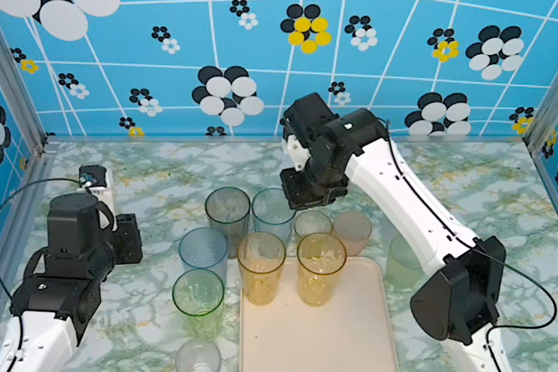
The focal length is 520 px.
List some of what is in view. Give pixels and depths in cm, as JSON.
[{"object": "green clear glass", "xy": [197, 295], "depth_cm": 90.8}, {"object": "small clear glass", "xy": [196, 360], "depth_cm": 89.0}]
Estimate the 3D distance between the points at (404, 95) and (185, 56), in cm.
50.1
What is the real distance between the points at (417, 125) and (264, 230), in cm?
53.5
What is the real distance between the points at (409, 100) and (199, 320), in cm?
71.1
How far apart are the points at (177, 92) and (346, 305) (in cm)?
59.7
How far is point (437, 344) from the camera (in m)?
0.914
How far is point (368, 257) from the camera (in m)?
1.013
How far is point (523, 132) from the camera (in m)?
1.254
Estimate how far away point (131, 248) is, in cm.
73.8
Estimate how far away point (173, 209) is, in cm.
110.6
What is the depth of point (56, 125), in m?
1.247
